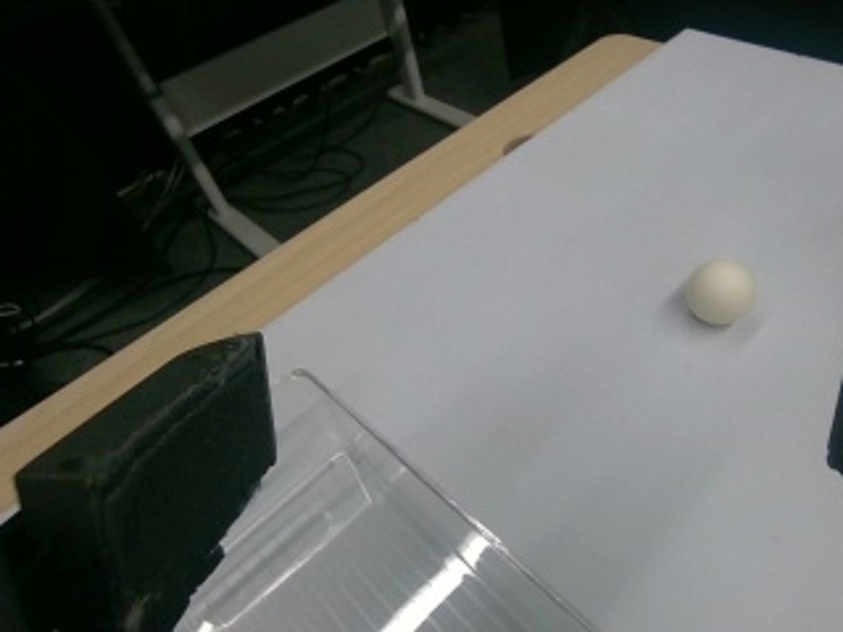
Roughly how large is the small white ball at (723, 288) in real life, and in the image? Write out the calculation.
Actual size: about 4.1 cm
Endpoints: (696, 316), (744, 268)
Size in pixels = sqrt((744 - 696)^2 + (316 - 268)^2) = 68 px
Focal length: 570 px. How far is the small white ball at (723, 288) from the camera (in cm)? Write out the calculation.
Distance = focal length * actual size / size in pixels = 570 * 4.1 / 68 = 34.4 cm
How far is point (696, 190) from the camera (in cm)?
45.6
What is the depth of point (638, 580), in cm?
27.5
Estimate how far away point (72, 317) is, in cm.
155.4
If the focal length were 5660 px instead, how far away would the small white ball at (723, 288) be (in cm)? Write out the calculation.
Distance = focal length * actual size / size in pixels = 5660 * 4.1 / 68 = 341.3 cm
